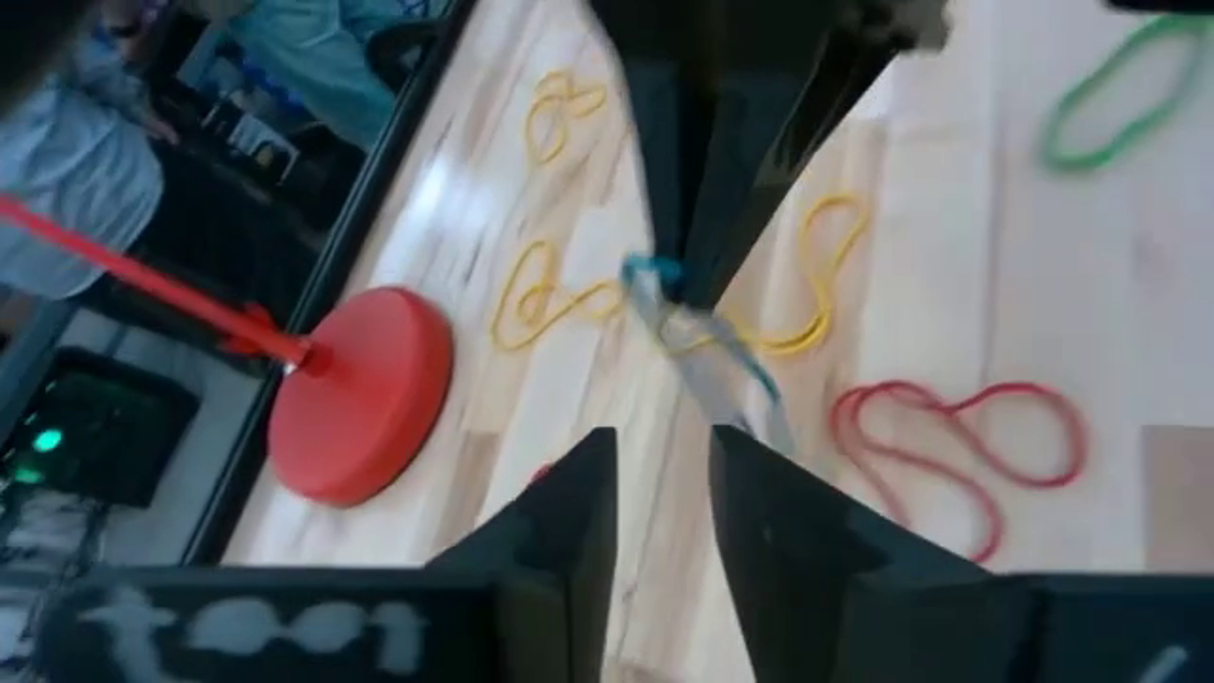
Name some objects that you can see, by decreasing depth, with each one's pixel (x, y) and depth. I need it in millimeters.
1. black electronic device: [99, 427]; 2301 mm
2. yellow string: [558, 92]; 454 mm
3. red round stand: [359, 397]; 372 mm
4. yellow string: [532, 306]; 367 mm
5. yellow string: [818, 327]; 263 mm
6. red string: [850, 439]; 237 mm

